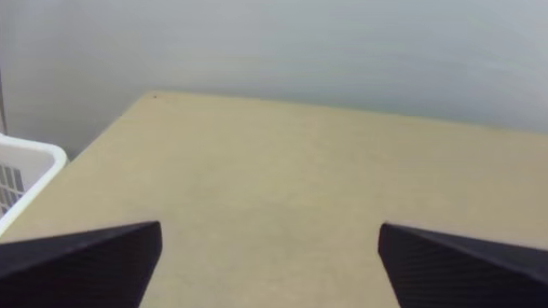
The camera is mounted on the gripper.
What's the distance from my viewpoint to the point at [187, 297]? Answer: Around 25.5 cm
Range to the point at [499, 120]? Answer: Around 59.7 cm
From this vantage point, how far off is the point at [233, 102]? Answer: Around 57.5 cm
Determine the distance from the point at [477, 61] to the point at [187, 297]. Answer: Around 57.2 cm
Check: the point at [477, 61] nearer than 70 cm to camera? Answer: Yes
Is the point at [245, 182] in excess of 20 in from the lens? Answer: No
